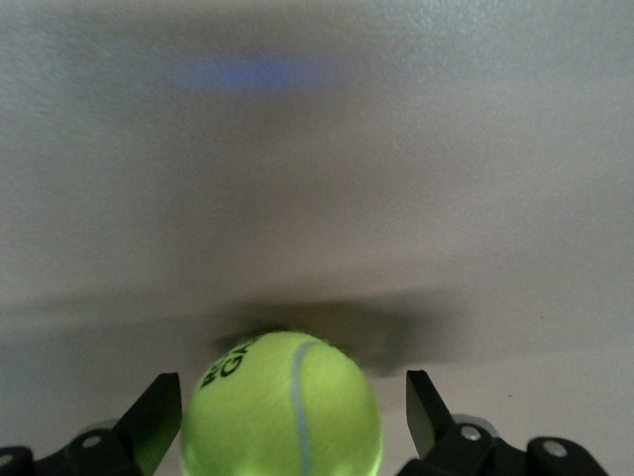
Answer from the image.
distance gripper fingertips→the tennis ball at (282, 407) in m? Just the number.
Answer:
0.053
